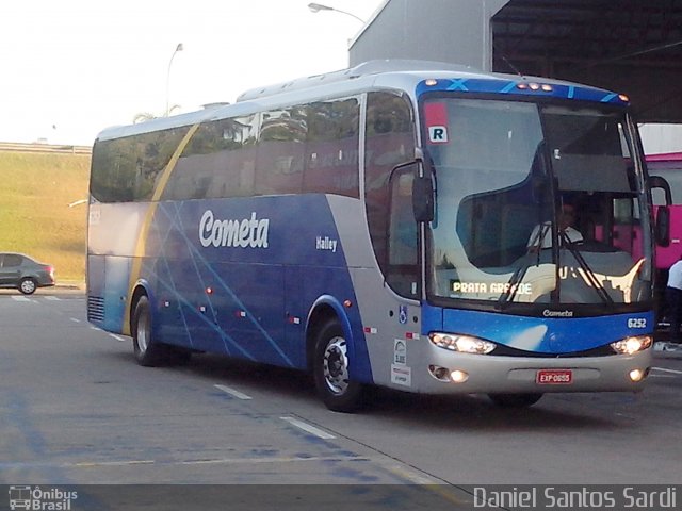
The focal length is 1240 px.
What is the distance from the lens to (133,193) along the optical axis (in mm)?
19312

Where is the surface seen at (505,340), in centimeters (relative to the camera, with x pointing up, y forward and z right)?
(-79, 1159, 154)

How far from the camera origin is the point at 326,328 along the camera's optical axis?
13484 mm

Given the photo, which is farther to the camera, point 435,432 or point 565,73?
point 565,73

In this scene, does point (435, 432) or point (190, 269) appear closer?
point (435, 432)

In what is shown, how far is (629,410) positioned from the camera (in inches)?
550

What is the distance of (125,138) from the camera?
1997 centimetres

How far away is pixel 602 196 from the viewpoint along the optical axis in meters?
12.2

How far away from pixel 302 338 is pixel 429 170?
10.4 ft

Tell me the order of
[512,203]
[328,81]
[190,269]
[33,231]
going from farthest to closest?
[33,231]
[190,269]
[328,81]
[512,203]

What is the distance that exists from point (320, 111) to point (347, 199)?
1.43m

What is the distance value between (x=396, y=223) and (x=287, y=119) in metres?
3.19

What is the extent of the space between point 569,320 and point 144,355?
8.49 meters

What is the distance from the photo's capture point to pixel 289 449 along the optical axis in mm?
10617

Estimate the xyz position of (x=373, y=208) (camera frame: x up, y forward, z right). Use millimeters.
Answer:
(481, 12602, 330)

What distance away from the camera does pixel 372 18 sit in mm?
36000

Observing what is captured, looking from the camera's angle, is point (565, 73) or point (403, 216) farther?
point (565, 73)

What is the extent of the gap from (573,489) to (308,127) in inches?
256

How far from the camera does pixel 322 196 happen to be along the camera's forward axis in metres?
13.7

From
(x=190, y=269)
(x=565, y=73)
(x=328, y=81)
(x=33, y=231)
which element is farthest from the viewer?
(x=33, y=231)

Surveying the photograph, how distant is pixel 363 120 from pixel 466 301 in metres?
2.52

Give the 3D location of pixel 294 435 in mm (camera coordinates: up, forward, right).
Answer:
(-1662, 11430, -426)

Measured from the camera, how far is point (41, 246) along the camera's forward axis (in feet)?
226
